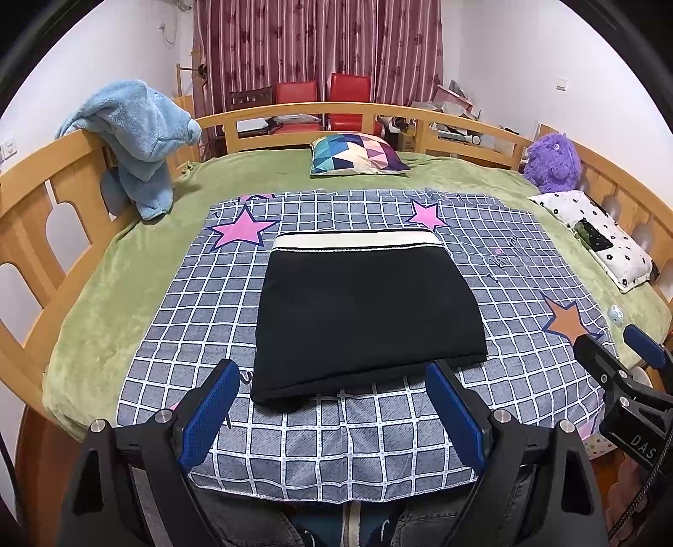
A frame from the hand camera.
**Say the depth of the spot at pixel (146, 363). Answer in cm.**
About 31.1 cm

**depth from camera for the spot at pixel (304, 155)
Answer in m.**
About 1.011 m

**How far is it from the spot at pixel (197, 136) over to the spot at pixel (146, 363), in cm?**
About 72.5 cm

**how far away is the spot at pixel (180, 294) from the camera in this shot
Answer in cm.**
About 42.8 cm

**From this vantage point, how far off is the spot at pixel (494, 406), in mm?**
About 281 mm

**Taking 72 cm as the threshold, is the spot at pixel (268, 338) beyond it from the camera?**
No

